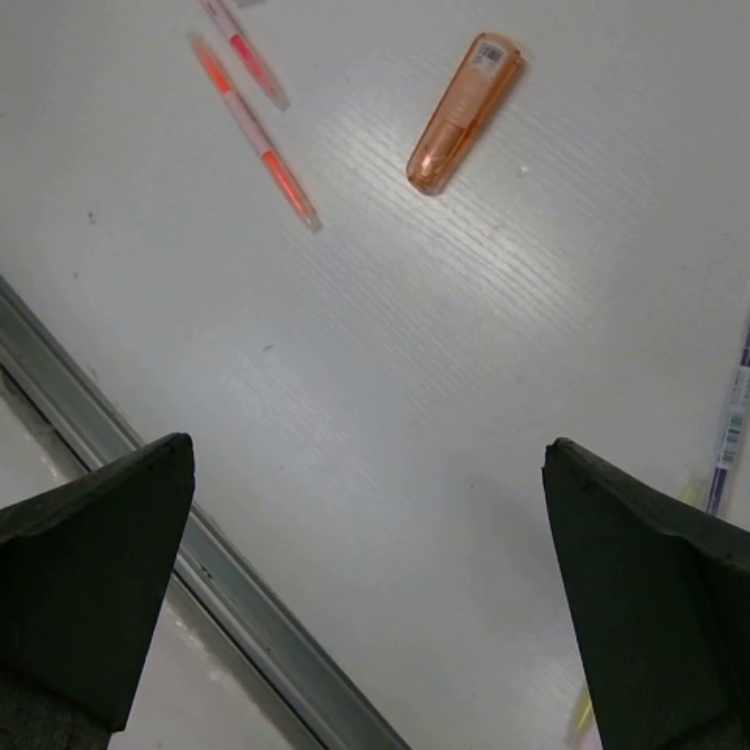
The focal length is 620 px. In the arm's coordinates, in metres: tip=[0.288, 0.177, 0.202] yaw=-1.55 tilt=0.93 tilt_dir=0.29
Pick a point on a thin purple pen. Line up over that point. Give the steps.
Thin purple pen: pixel (739, 383)
Spot straight below the gripper: (499, 413)
Gap right in the image ≈ 0.112 m
Gap up in the image ≈ 0.017 m
Image right, in the arm's axes = (cos(yaw), sin(yaw)) = (cos(-1.55), sin(-1.55)) = (0.021, -1.000)
Image up, in the arm's axes = (-sin(yaw), cos(yaw)) = (1.000, 0.021)
Move = gap right × image right + gap up × image up = 0.112 × (0.021, -1.000) + 0.017 × (1.000, 0.021) = (0.019, -0.112) m
Target = tip + move = (0.288, 0.177) + (0.019, -0.112) = (0.307, 0.065) m
Distance to move = √(0.019² + (-0.112)²) = 0.114 m
Already lined up (within 0.02 m)? 0.114 ≥ 0.02, so no
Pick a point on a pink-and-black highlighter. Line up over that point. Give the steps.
Pink-and-black highlighter: pixel (252, 61)
Spot straight below the gripper: (499, 413)
Gap right in the image ≈ -0.147 m
Gap up in the image ≈ 0.209 m
Image right, in the arm's axes = (cos(yaw), sin(yaw)) = (cos(-1.55), sin(-1.55)) = (0.021, -1.000)
Image up, in the arm's axes = (-sin(yaw), cos(yaw)) = (1.000, 0.021)
Move = gap right × image right + gap up × image up = -0.147 × (0.021, -1.000) + 0.209 × (1.000, 0.021) = (0.206, 0.151) m
Target = tip + move = (0.288, 0.177) + (0.206, 0.151) = (0.494, 0.328) m
Distance to move = √(0.206² + 0.151²) = 0.255 m
Already lined up (within 0.02 m)? 0.255 ≥ 0.02, so no
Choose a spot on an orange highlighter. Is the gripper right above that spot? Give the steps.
Orange highlighter: pixel (463, 113)
Spot straight below the gripper: (499, 413)
Gap right in the image ≈ -0.016 m
Gap up in the image ≈ 0.156 m
Image right, in the arm's axes = (cos(yaw), sin(yaw)) = (cos(-1.55), sin(-1.55)) = (0.021, -1.000)
Image up, in the arm's axes = (-sin(yaw), cos(yaw)) = (1.000, 0.021)
Move = gap right × image right + gap up × image up = -0.016 × (0.021, -1.000) + 0.156 × (1.000, 0.021) = (0.156, 0.019) m
Target = tip + move = (0.288, 0.177) + (0.156, 0.019) = (0.444, 0.196) m
Distance to move = √(0.156² + 0.019²) = 0.157 m
Lined up (within 0.02 m)? 0.157 ≥ 0.02, so no
